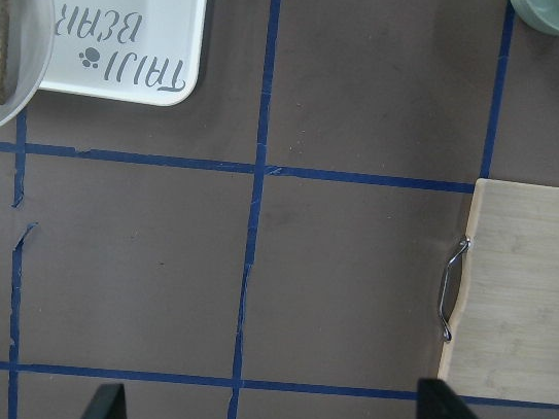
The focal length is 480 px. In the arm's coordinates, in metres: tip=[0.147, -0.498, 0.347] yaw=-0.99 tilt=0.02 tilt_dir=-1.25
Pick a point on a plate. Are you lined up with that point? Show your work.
Plate: pixel (129, 28)
Spot straight below the gripper: (238, 242)
Gap right in the picture ≈ -0.104 m
Gap up in the picture ≈ 0.217 m
Picture right, in the arm's axes = (cos(yaw), sin(yaw)) = (cos(-0.99), sin(-0.99)) = (0.549, -0.836)
Picture up, in the arm's axes = (-sin(yaw), cos(yaw)) = (0.836, 0.549)
Move = gap right · picture right + gap up · picture up = -0.104 · (0.549, -0.836) + 0.217 · (0.836, 0.549) = (0.124, 0.206) m
Target = tip + move = (0.147, -0.498) + (0.124, 0.206) = (0.271, -0.292) m
Distance to move = √(0.124² + 0.206²) = 0.240 m
Lined up (within 0.02 m)? 0.240 ≥ 0.02, so no
